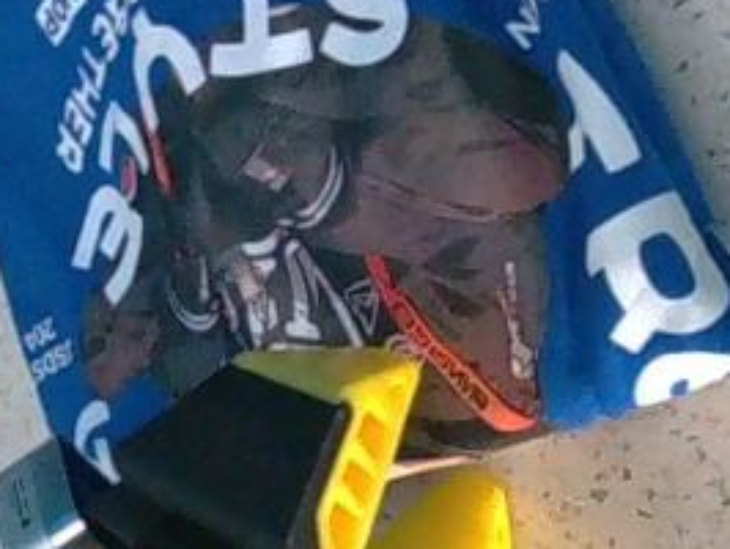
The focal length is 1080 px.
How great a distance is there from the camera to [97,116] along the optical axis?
0.317 metres

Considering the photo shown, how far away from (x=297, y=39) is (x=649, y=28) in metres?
0.078

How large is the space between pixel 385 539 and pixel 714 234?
0.113m

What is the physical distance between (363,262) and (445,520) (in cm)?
7.8

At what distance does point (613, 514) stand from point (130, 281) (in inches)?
5.91

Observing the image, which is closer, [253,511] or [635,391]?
[253,511]

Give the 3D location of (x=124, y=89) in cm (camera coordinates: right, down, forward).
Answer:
(-6.7, -5.1, 29.7)

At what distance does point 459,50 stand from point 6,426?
0.289m

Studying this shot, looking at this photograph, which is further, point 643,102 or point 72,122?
point 72,122

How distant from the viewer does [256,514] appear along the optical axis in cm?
19.9

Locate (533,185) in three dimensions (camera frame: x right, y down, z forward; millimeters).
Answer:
(34, -18, 225)

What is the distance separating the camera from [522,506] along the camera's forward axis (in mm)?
282

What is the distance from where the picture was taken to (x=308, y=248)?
25.2 cm

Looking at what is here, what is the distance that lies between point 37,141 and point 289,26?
0.418 ft

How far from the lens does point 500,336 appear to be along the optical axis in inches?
9.17

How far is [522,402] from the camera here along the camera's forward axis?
236mm

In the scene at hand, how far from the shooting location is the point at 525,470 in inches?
11.03

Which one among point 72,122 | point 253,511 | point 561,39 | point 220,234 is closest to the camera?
point 253,511

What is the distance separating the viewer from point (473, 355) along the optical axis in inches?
9.31

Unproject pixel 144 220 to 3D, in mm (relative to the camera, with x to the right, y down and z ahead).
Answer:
(-63, -15, 305)

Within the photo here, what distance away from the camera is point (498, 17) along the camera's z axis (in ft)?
0.747

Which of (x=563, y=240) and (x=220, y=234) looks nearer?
(x=563, y=240)

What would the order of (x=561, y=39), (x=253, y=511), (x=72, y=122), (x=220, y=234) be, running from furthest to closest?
(x=72, y=122) > (x=220, y=234) > (x=561, y=39) > (x=253, y=511)
